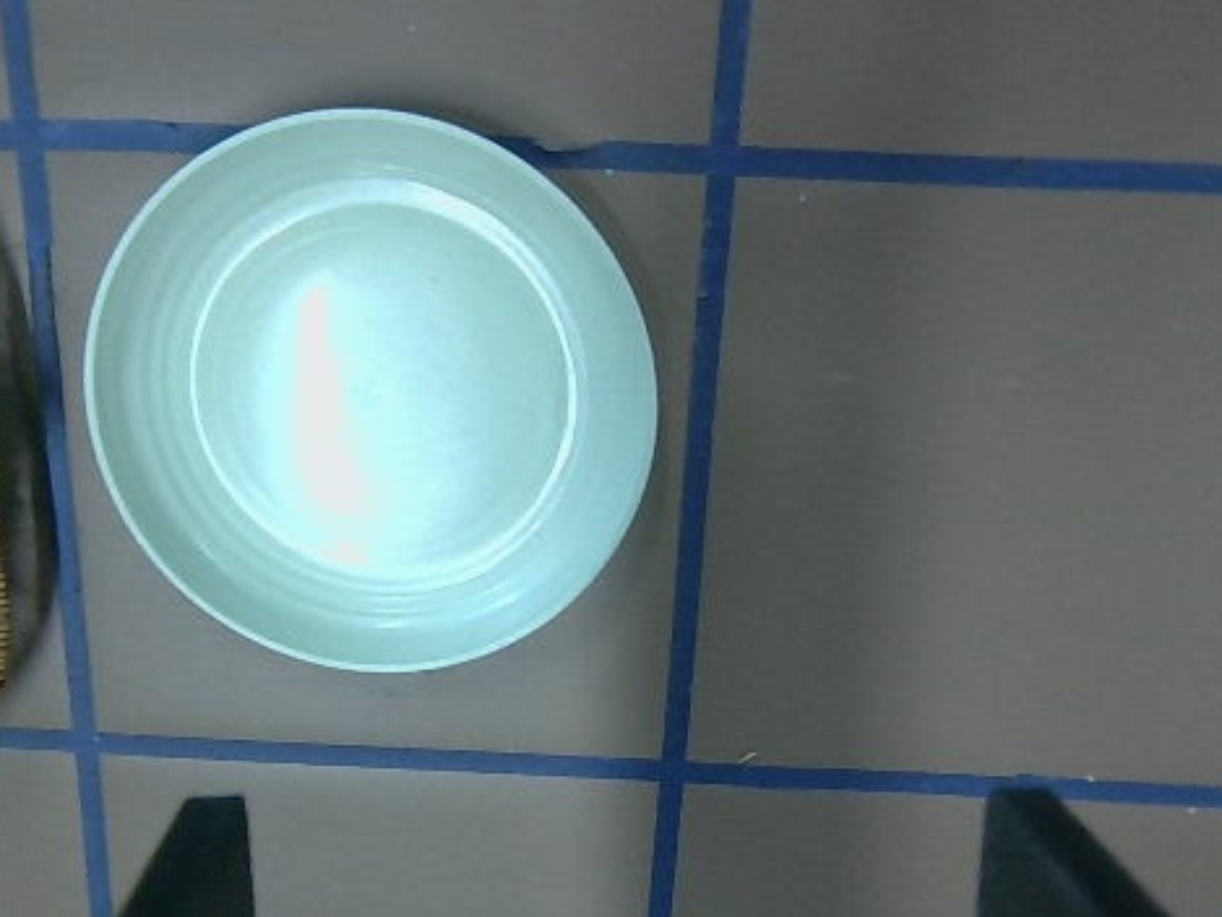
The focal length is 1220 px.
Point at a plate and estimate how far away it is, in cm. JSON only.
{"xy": [368, 373], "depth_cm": 43.4}
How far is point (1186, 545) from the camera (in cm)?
45.3
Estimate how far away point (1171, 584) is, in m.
0.458
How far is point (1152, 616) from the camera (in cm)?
46.2
